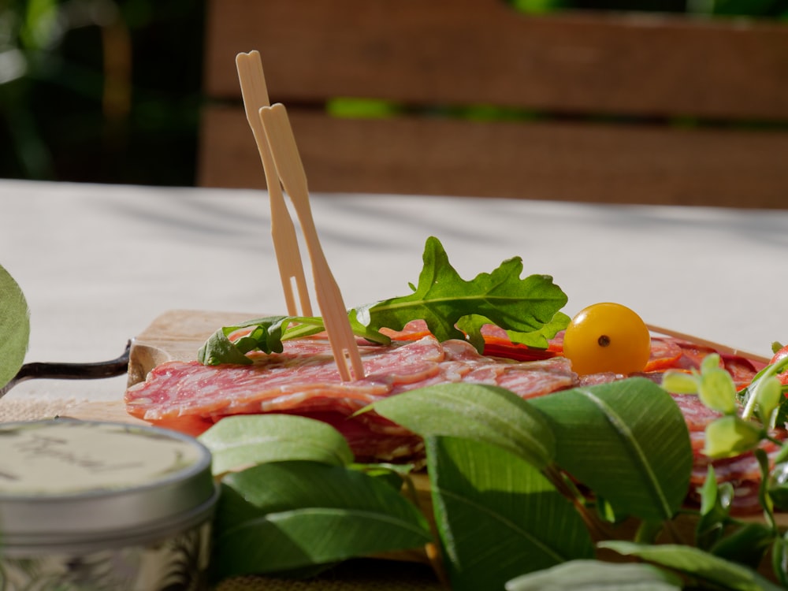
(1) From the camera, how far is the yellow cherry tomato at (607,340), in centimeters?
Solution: about 46.5 cm
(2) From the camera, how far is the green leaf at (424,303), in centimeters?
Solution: about 46.6 cm
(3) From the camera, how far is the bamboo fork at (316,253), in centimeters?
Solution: about 41.8 cm
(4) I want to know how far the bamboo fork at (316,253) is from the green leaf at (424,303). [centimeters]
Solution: about 5.8 cm
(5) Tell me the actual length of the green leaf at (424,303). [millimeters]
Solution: about 107 mm
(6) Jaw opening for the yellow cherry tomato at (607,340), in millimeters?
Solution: about 26 mm
